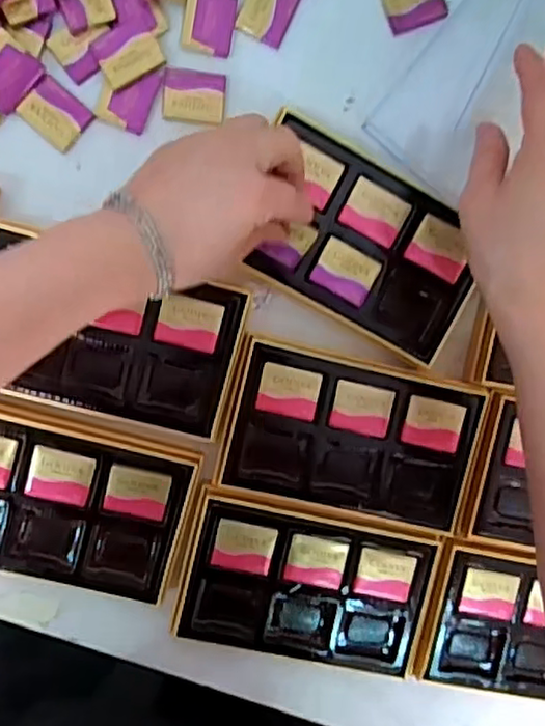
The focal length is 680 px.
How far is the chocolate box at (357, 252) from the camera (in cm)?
44.1
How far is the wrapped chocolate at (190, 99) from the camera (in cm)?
43.9
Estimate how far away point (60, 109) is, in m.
0.430
